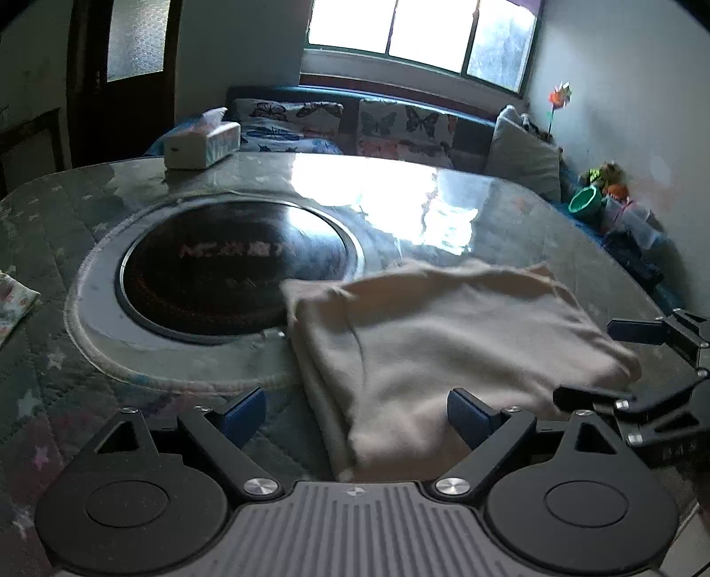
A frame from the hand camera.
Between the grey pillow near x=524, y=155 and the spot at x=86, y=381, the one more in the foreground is the spot at x=86, y=381.
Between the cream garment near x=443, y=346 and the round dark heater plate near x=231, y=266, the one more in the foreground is the cream garment.
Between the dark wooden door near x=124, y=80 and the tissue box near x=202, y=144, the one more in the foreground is the tissue box.
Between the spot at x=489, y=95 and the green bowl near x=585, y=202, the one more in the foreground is the green bowl near x=585, y=202.
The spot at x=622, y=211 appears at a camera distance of 1.39 meters.
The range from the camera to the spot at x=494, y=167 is 1.90 meters.
